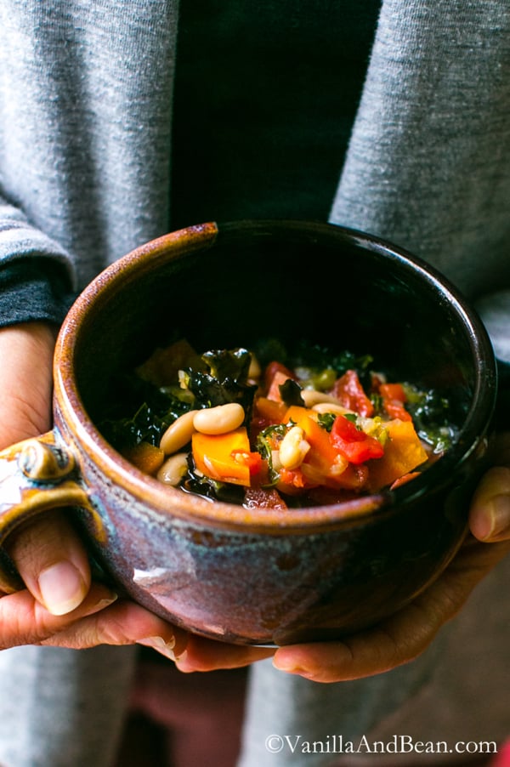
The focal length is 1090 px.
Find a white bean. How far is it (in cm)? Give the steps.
Location: (218, 418)
Edge pixels: (193, 424), (244, 412)
Size in the image = √((244 − 193)² + (424 − 412)²) = 52 px
Physical size ≈ 1.6 cm
Distance from the camera = focal length × physical size / size in the image = 1090 × 1.6 / 52 = 33.5 cm
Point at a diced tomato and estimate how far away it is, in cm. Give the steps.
Location: (354, 441)
Edge pixels: (332, 426), (379, 457)
Size in the image = √((379 − 332)² + (457 − 426)²) = 56 px
Physical size ≈ 1.7 cm
Distance from the camera = focal length × physical size / size in the image = 1090 × 1.7 / 56 = 33.1 cm
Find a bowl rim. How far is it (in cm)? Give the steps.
Location: (230, 511)
Edge pixels: (53, 375), (492, 406)
Size in the image = √((492 − 53)² + (406 − 375)²) = 440 px
Physical size ≈ 11.9 cm
Distance from the camera = focal length × physical size / size in the image = 1090 × 11.9 / 440 = 29.5 cm
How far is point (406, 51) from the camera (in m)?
0.359
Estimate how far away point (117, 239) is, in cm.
41.7
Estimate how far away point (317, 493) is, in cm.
32.2
